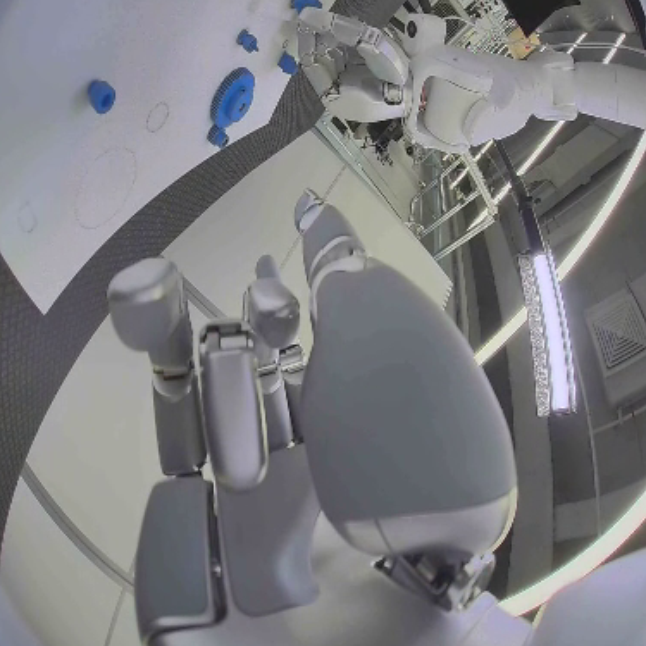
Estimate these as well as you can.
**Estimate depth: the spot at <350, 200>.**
1.25 m

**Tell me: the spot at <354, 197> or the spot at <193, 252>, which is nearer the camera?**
the spot at <193, 252>

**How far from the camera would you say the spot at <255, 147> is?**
0.43 m

